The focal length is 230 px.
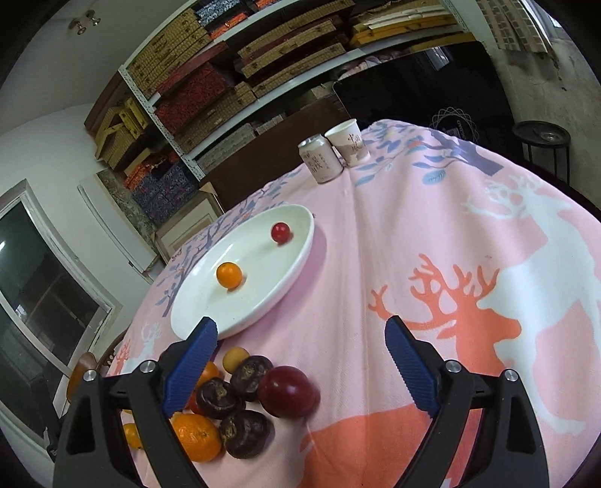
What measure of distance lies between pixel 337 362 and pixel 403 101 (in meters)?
1.149

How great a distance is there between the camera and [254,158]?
115.5cm

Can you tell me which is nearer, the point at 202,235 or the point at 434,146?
the point at 434,146

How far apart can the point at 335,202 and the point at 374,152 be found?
16.7cm

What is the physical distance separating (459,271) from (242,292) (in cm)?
25.6

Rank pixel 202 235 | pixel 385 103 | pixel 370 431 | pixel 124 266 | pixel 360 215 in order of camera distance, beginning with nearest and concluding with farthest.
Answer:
pixel 370 431 → pixel 360 215 → pixel 202 235 → pixel 385 103 → pixel 124 266

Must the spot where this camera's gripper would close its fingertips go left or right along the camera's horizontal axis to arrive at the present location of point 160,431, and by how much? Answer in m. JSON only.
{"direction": "left", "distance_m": 0.038}

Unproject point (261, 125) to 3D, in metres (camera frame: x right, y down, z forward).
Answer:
(-0.222, -0.717, 1.115)

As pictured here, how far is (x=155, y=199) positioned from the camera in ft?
4.580

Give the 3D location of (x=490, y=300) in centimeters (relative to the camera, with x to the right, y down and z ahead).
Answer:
(12.8, 3.0, 11.7)

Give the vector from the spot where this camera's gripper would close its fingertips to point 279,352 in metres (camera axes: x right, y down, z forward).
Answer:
(-0.022, 0.052, 0.070)

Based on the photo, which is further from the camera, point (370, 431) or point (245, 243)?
point (245, 243)

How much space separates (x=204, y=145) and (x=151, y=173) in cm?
55.0

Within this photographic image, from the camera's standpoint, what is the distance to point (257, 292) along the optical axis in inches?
11.05

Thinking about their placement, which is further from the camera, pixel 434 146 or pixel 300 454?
pixel 434 146

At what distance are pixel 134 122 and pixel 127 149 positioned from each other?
201 mm

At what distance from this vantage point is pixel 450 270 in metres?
0.155

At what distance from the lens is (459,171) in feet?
0.714

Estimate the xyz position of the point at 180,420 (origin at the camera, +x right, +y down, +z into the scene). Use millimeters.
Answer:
(-101, 137, 136)

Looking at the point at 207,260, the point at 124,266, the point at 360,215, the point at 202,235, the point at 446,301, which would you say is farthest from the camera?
the point at 124,266

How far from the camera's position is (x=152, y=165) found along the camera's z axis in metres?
1.341

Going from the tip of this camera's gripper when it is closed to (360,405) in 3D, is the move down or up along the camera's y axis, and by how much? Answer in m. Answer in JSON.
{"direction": "down", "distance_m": 0.058}

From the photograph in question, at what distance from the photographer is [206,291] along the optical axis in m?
0.361

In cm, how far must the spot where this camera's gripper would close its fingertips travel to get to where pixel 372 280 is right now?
9.1

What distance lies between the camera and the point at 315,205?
394mm

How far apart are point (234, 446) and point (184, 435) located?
4.4cm

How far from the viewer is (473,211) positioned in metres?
0.172
